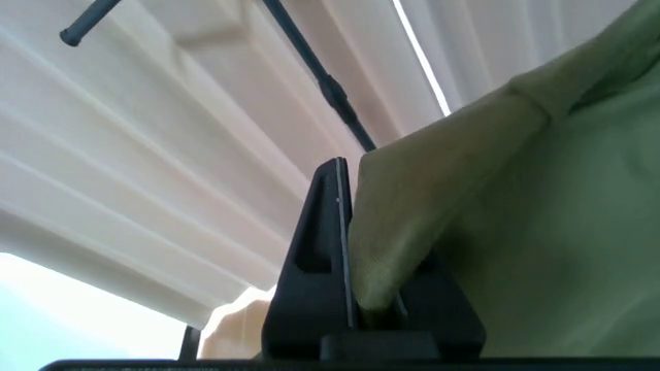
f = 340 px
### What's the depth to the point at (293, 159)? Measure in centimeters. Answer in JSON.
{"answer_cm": 86.7}

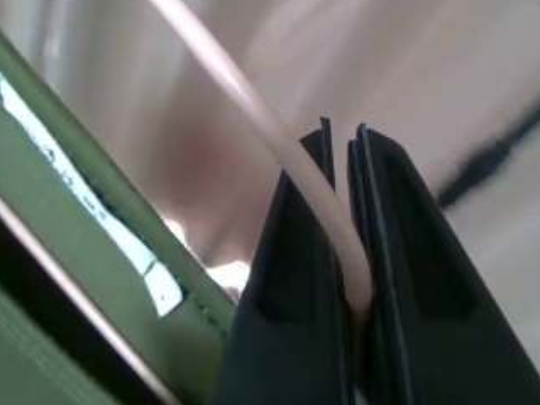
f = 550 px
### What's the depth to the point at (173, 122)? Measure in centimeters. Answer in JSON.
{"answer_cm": 87.9}

